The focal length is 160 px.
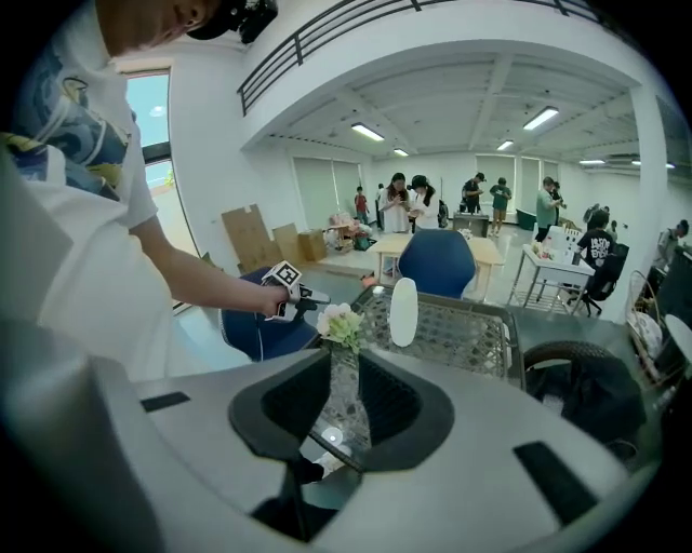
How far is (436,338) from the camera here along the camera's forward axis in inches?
17.95

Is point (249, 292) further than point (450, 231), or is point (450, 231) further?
point (450, 231)

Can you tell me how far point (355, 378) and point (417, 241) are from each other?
2.722 feet

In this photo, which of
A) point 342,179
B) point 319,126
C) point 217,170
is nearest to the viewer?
point 217,170

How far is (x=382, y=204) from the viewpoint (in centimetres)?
235.7

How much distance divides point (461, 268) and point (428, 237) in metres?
0.263

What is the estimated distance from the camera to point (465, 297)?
6.171 ft

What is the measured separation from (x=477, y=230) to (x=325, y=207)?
12.984ft

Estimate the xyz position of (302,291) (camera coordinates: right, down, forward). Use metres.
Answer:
(-0.123, 0.053, 0.458)

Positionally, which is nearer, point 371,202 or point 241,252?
point 241,252

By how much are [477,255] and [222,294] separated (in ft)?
6.072

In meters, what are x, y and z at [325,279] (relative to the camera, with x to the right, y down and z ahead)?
(-0.315, 0.105, 2.659)

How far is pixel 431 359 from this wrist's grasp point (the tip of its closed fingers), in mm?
430

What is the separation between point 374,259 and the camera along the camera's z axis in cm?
338.3

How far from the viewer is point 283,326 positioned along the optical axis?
83.2 cm

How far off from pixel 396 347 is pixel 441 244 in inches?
27.37

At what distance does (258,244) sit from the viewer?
112.47 inches

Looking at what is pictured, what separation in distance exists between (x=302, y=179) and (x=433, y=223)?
3.236 m

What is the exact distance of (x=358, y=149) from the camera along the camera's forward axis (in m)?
4.719

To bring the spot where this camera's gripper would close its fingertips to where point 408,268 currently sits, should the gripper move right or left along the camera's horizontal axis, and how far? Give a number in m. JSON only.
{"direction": "right", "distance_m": 0.397}

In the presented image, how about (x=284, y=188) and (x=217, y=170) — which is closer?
(x=217, y=170)

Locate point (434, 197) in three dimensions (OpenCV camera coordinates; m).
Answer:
(1.170, -0.998, 1.884)

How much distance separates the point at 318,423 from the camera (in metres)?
0.290

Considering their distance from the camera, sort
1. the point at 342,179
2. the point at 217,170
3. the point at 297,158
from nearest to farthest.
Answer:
the point at 217,170 → the point at 297,158 → the point at 342,179

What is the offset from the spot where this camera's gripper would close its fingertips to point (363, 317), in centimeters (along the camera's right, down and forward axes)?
(7.9, 11.8, 51.0)

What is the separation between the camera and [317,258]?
12.324 ft

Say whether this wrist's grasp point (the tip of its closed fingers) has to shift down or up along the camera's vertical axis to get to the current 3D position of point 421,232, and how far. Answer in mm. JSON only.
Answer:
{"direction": "up", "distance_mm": 298}
